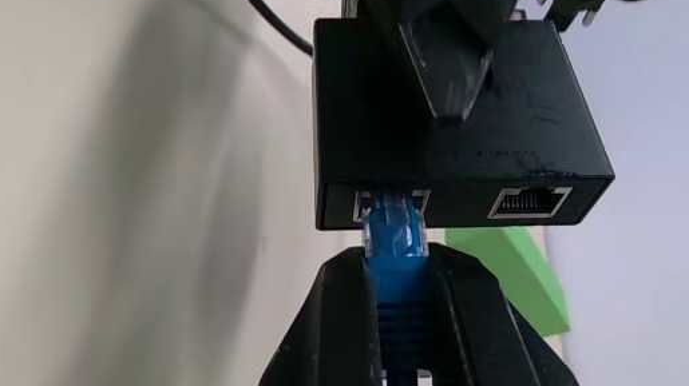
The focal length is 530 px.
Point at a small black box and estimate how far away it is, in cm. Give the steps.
Position in the image: (525, 162)
Edges: (316, 124), (592, 121)
Size in the image = sqrt((592 - 316)^2 + (124 - 121)^2) = 276 px
Real size: about 6.0 cm
Distance = focal length * real size / size in the image = 530 * 6.0 / 276 = 11.5 cm
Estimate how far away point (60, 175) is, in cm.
15.2
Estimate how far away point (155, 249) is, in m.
0.17
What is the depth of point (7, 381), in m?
0.12
